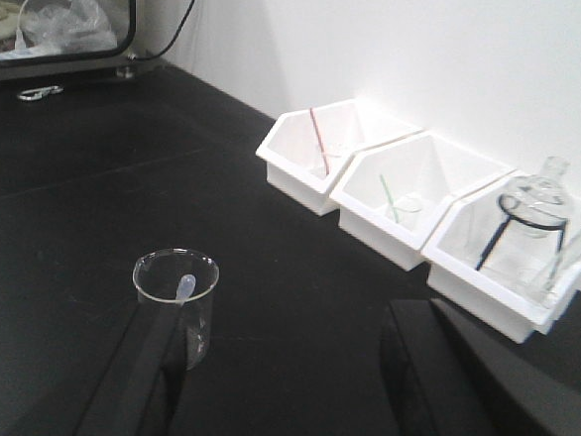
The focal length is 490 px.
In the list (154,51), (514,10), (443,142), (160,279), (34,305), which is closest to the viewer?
(160,279)

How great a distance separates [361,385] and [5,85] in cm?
93.2

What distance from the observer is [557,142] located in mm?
688

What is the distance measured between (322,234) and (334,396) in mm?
278

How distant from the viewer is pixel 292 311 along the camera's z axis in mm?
579

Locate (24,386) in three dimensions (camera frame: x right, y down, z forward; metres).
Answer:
(-0.240, 0.153, 0.449)

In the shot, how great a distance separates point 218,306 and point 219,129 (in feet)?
1.638

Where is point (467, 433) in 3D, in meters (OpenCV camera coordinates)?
(0.028, 0.034, 0.079)

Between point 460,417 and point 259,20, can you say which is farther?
point 259,20

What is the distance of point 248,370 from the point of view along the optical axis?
1.640ft

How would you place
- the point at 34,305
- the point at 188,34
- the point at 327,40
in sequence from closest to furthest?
1. the point at 34,305
2. the point at 327,40
3. the point at 188,34

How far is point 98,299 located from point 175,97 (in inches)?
25.39

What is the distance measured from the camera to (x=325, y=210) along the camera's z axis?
0.760 metres

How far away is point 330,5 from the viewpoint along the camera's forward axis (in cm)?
88.0

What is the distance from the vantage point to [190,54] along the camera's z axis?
1.214 meters

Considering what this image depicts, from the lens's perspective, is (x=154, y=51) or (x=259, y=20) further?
(x=154, y=51)

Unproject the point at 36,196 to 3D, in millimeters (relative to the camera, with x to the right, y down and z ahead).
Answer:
(-361, -30, 698)

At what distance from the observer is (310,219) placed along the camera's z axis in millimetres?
750

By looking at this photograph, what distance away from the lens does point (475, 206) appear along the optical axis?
649 mm

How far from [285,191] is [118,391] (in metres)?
0.722

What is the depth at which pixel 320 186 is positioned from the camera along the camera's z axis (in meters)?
0.715

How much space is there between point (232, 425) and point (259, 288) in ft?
0.610

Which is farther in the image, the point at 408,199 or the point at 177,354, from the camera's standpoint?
the point at 408,199
